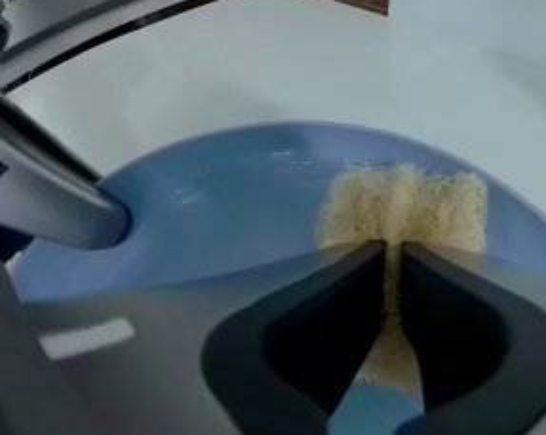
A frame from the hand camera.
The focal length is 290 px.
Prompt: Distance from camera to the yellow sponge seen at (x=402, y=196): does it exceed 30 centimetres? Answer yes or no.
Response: No

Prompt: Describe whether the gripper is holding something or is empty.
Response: The gripper is closed around a beige, rough-textured sponge.

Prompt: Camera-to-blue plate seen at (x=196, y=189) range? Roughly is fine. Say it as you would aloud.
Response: Sixteen centimetres

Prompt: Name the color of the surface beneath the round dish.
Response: White

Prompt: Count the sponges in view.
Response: One sponge

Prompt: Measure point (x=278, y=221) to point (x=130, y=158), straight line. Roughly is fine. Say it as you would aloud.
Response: Fourteen centimetres

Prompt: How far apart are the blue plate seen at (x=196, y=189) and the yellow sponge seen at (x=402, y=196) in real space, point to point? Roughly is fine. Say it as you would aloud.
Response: Ten centimetres

